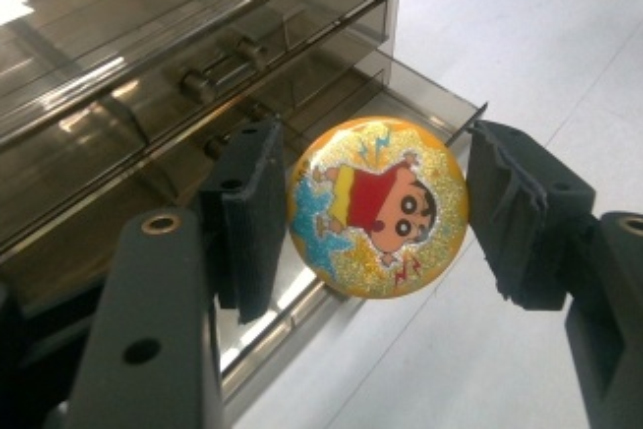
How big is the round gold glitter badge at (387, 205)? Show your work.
True size ≈ 4.2 cm
Edges: (289, 217), (467, 197)
Size in pixels = √((467 - 289)² + (217 - 197)²) = 179 px
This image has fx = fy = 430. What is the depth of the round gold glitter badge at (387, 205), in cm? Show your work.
Distance = focal length · true size / size in pixels = 430 · 4.2 / 179 = 10.1 cm
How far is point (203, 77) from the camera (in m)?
0.15
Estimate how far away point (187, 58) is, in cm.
14.9
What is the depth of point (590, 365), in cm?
7.2
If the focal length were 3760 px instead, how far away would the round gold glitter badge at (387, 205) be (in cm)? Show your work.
Distance = focal length · true size / size in pixels = 3760 · 4.2 / 179 = 88.2 cm
